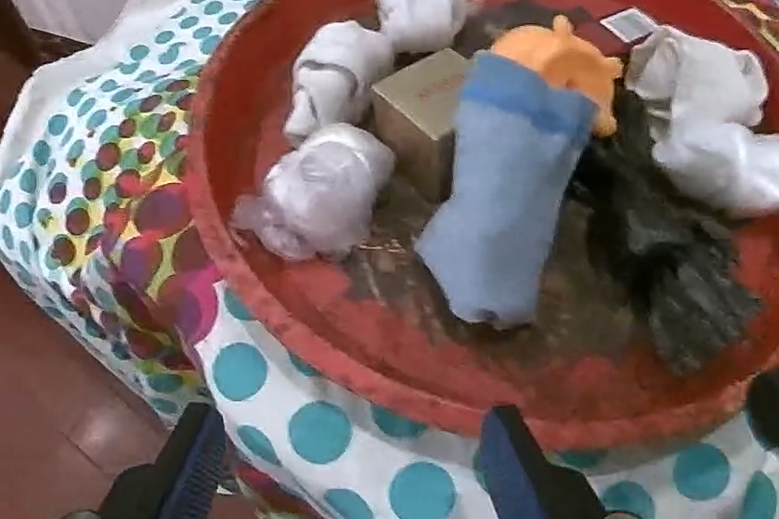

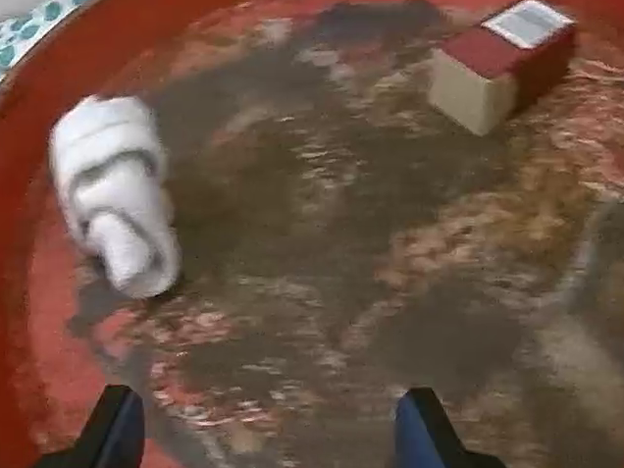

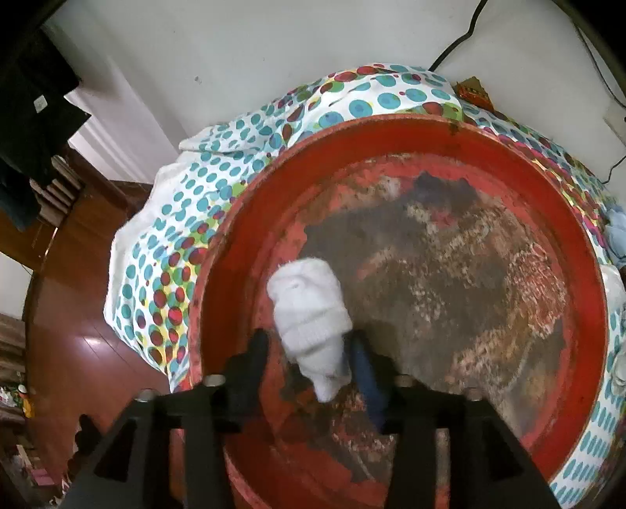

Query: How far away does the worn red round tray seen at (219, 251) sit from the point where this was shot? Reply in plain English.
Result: Relative to the camera, the worn red round tray seen at (219, 251) sits at a depth of 133mm.
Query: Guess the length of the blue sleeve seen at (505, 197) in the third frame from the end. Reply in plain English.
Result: The overall length of the blue sleeve seen at (505, 197) in the third frame from the end works out to 92mm.
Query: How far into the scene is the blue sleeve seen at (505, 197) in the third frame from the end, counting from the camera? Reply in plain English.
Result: The camera is separated from the blue sleeve seen at (505, 197) in the third frame from the end by 191mm.
